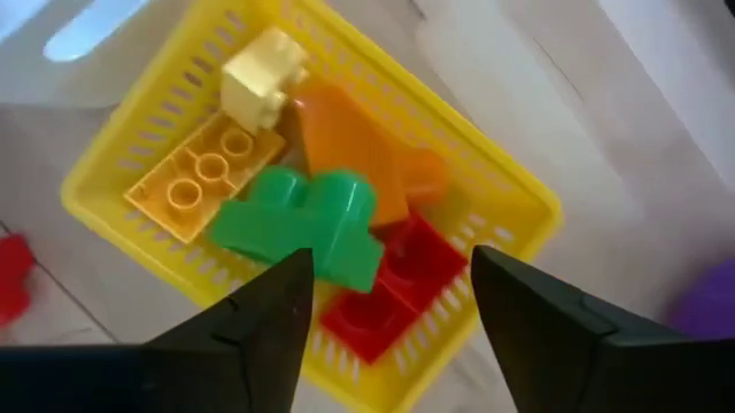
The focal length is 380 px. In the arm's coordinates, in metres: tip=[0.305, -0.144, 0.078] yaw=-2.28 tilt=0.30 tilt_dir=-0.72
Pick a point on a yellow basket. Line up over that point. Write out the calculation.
Yellow basket: pixel (504, 196)
Going straight down, the gripper lands at: (390, 241)
Offset right in the image ≈ 0.048 m
Offset up in the image ≈ 0.019 m
Image right, in the arm's axes = (cos(yaw), sin(yaw)) = (cos(-2.28), sin(-2.28)) = (-0.651, -0.759)
Image up, in the arm's axes = (-sin(yaw), cos(yaw)) = (0.759, -0.651)
Move = offset right × image right + offset up × image up = 0.048 × (-0.651, -0.759) + 0.019 × (0.759, -0.651) = (-0.017, -0.049) m
Target = tip + move = (0.305, -0.144) + (-0.017, -0.049) = (0.288, -0.193) m
Length of the move = √((-0.017)² + (-0.049)²) = 0.052 m
Lined up to begin with (within 0.02 m)? 0.052 ≥ 0.02, so no
